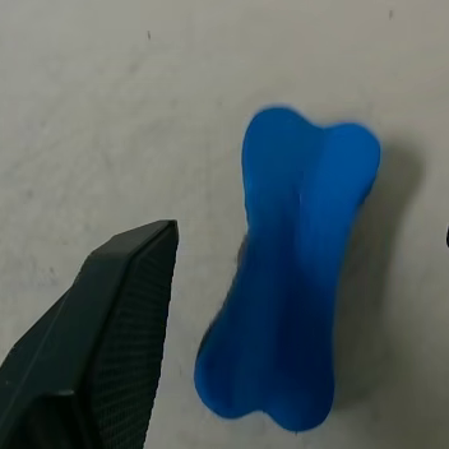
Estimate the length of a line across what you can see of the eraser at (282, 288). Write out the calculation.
Real size ≈ 6.6 cm
Endpoints: (259, 409), (314, 124)
Apparent size = √((314 - 259)² + (409 - 124)²) = 290 px
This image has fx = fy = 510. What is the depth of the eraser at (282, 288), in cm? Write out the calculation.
Distance from the camera = focal length × real size / apparent size = 510 × 6.6 / 290 = 11.6 cm
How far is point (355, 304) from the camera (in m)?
0.12
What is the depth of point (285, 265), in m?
0.11
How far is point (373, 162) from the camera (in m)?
0.12
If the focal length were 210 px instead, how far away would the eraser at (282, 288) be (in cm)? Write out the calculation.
Distance from the camera = focal length × real size / apparent size = 210 × 6.6 / 290 = 4.8 cm
